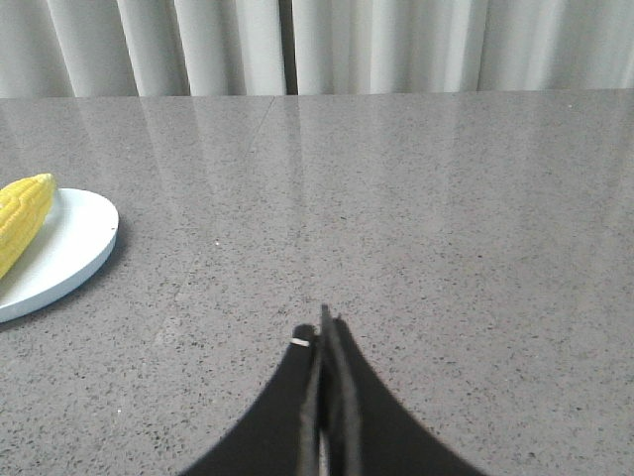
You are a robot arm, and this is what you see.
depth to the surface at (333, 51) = 755mm
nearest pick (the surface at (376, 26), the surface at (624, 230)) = The surface at (624, 230)
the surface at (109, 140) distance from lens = 641mm
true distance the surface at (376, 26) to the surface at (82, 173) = 449mm
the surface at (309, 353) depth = 96mm
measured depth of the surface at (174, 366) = 317mm
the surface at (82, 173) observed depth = 563mm
